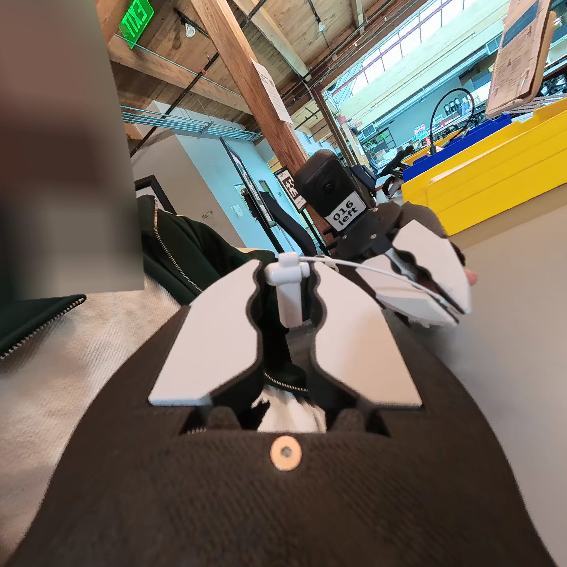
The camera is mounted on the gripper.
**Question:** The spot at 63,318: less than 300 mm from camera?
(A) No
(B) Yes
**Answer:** B

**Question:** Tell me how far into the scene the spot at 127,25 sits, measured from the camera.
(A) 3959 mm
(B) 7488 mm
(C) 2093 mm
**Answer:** C

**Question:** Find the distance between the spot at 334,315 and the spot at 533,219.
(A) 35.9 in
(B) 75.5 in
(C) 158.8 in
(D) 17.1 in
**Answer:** D

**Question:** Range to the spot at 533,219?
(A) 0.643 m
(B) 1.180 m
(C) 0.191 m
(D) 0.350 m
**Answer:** D

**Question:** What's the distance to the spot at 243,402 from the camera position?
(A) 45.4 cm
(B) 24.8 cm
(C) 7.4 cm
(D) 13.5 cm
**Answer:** C

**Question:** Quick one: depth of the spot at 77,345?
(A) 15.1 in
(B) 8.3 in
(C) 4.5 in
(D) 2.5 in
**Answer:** B

